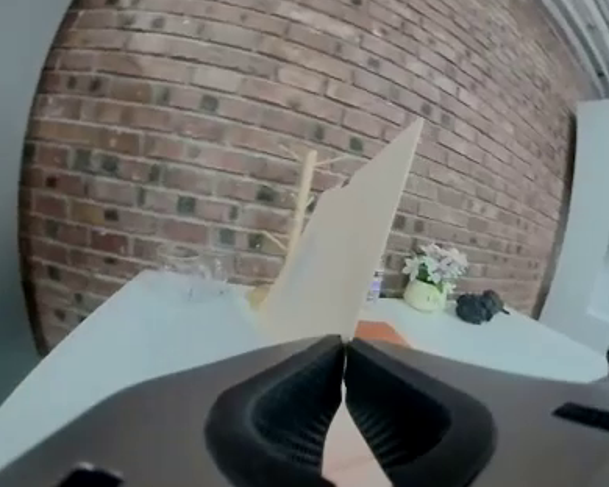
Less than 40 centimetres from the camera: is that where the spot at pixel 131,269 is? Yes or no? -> no
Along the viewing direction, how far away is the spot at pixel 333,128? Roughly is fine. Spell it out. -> fifty-five centimetres
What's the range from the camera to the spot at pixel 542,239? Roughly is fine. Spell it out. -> eighty-eight centimetres
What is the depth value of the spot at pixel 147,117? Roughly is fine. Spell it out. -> forty-five centimetres
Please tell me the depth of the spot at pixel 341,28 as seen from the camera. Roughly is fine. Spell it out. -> forty-eight centimetres
